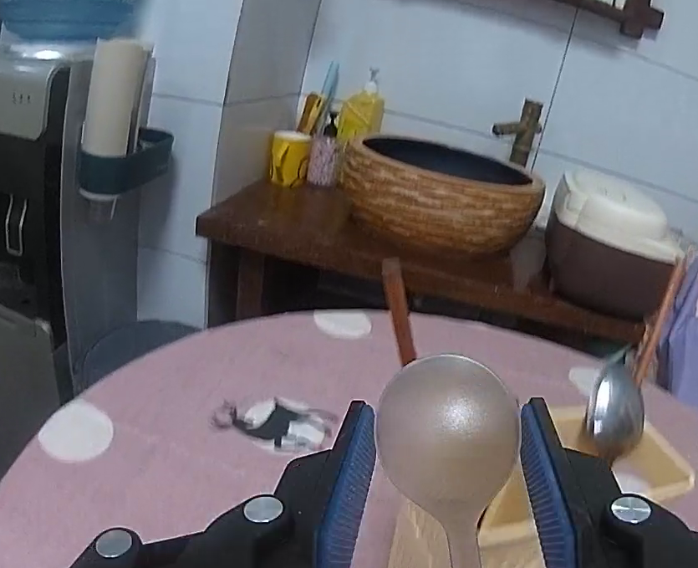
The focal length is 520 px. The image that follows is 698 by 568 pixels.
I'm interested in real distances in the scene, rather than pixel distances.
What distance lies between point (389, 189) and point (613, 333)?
1.448ft

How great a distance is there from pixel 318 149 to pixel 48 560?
37.86 inches

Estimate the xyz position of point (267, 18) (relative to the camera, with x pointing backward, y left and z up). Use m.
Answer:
(-0.877, 0.175, 0.497)

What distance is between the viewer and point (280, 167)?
108.7 centimetres

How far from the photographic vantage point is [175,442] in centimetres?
39.4

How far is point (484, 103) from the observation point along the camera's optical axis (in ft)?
3.642

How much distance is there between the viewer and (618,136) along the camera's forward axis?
1.062m

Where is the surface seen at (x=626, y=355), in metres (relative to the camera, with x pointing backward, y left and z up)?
(-0.776, -0.468, -0.124)

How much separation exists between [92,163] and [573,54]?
1.013 meters

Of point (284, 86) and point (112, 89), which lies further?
point (284, 86)

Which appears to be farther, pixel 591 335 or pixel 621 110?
pixel 621 110

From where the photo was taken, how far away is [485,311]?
32.29 inches

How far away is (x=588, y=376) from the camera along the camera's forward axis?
57.7 cm

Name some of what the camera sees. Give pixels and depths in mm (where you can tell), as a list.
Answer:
- basin (447, 198): 786 mm
- metal spoon (447, 433): 117 mm
- water dispenser (22, 189)
- pink dotted table (155, 474): 358 mm

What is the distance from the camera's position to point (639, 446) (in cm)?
24.6

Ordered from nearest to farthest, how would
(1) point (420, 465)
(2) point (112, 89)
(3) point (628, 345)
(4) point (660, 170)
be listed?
1. (1) point (420, 465)
2. (2) point (112, 89)
3. (3) point (628, 345)
4. (4) point (660, 170)

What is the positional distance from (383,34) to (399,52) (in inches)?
2.28

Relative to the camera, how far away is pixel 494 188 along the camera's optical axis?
2.569ft
